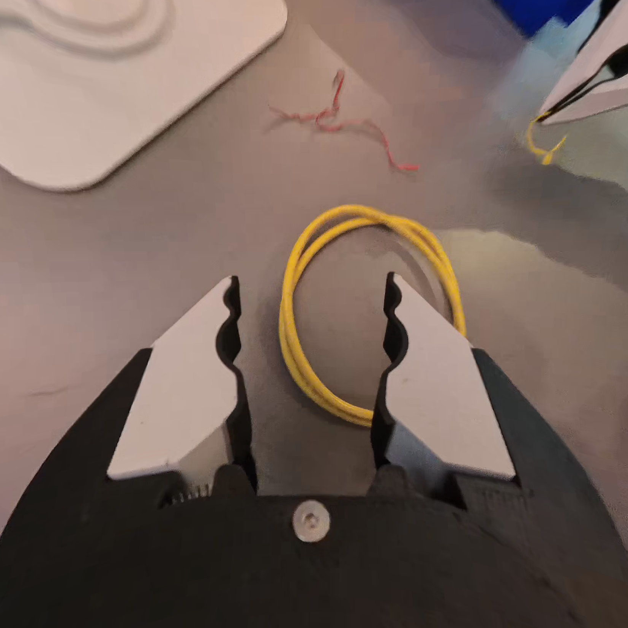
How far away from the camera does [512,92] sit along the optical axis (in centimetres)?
30.0

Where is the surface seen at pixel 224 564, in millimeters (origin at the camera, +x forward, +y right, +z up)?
(45, -13, -36)

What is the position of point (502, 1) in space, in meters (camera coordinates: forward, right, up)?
(0.309, 0.194, 0.322)

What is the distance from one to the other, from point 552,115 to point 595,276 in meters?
0.183

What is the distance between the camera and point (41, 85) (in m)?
0.169

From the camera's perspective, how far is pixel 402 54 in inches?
10.36

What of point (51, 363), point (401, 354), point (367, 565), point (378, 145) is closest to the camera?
point (367, 565)

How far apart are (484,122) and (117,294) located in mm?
335

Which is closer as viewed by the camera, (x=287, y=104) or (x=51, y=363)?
(x=51, y=363)

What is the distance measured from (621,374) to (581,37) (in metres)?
0.393

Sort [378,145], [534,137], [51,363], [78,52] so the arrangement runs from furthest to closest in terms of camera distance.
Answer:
[534,137] > [378,145] > [78,52] > [51,363]

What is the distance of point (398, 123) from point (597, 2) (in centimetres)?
40.0

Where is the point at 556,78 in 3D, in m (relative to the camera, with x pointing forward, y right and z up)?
(0.327, 0.264, 0.256)

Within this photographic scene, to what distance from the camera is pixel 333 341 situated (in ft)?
0.665

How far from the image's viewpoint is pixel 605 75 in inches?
13.40

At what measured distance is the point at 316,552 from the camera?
4.6 centimetres

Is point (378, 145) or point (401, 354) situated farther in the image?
point (378, 145)

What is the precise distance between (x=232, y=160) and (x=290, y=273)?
3.46 inches

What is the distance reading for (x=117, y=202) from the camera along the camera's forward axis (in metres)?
0.176

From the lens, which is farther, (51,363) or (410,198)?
(410,198)

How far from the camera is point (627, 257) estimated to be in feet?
1.021

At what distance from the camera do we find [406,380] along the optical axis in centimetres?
8.0

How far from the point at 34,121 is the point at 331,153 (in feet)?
0.582
